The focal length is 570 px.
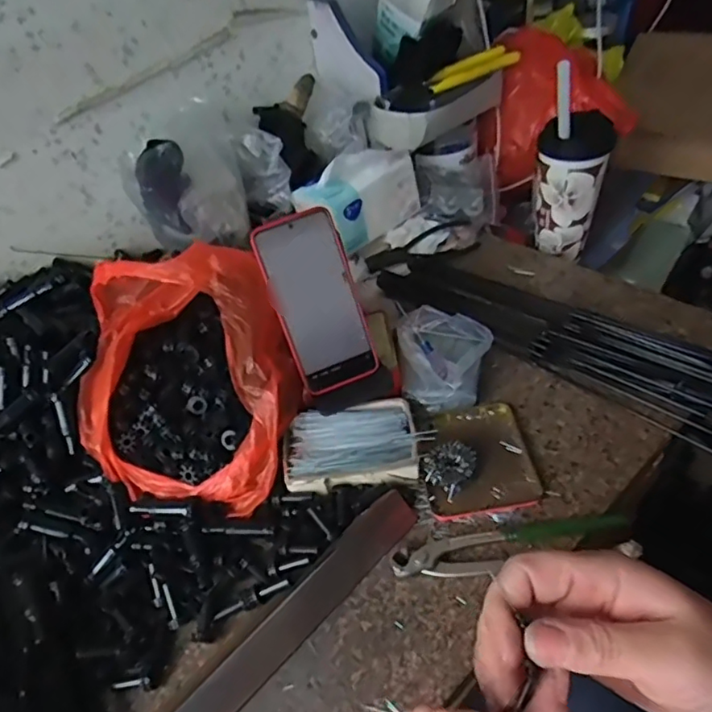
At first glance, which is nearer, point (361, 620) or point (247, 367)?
point (361, 620)

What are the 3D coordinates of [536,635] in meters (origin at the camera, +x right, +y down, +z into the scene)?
(0.068, 0.105, 0.205)

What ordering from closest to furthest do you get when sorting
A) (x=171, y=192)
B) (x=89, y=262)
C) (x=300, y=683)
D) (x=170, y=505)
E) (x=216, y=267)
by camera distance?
(x=300, y=683) < (x=170, y=505) < (x=216, y=267) < (x=171, y=192) < (x=89, y=262)

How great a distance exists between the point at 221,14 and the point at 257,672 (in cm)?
76.3

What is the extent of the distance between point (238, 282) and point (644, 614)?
0.45 meters

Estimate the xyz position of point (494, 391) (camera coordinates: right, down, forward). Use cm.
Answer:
(14.8, 4.1, 61.0)

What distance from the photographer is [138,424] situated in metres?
0.55

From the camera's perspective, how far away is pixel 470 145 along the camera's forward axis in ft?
2.83

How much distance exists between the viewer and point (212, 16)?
29.76 inches

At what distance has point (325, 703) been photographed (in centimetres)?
40.6

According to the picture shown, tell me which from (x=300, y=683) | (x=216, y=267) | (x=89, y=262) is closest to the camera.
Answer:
(x=300, y=683)

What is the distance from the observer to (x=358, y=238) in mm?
750

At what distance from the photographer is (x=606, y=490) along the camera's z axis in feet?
1.65

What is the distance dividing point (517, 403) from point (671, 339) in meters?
0.17

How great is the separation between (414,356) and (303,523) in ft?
0.71

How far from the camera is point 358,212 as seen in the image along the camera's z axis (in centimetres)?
74.0

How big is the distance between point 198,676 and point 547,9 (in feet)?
3.82

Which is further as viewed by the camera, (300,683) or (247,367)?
(247,367)

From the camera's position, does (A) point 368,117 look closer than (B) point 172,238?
No

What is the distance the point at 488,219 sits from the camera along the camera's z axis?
84.0cm

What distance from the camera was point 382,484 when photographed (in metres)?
0.52

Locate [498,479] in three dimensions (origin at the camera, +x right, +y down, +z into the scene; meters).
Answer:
(0.133, 0.117, 0.526)

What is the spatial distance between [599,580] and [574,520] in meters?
0.28
